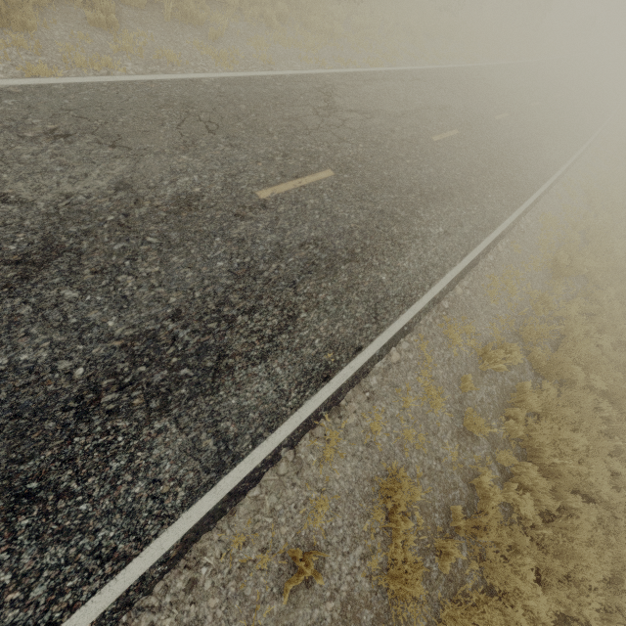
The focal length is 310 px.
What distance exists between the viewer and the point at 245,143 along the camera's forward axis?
261 inches

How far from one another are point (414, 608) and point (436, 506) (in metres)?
1.45

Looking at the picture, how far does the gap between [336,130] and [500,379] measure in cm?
729

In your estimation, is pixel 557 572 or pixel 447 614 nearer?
pixel 447 614

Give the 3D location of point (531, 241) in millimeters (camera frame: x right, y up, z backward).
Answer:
(7241, 2381, -10367)

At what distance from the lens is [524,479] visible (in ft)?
18.0

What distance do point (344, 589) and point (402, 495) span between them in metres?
1.33

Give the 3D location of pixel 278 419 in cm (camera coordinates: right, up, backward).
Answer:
(-49, -150, -441)

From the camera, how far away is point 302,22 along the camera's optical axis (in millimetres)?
11266

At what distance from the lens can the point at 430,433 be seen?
18.0 ft

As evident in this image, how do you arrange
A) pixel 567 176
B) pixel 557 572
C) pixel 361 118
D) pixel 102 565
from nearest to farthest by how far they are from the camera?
pixel 102 565 → pixel 557 572 → pixel 361 118 → pixel 567 176

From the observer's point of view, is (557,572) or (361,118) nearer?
(557,572)

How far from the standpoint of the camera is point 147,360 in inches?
158

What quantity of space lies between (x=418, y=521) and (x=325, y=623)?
1802mm

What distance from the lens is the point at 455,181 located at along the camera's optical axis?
9.61 m

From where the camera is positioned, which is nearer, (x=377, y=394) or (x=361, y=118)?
(x=377, y=394)

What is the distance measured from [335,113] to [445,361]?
7209 millimetres

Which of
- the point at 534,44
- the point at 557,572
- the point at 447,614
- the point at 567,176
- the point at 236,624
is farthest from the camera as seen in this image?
the point at 534,44

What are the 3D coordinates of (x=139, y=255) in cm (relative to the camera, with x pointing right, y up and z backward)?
(-255, 84, -459)

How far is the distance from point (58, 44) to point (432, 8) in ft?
69.6

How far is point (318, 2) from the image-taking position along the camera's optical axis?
433 inches

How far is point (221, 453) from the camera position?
3943 mm

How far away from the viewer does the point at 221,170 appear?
19.7 ft
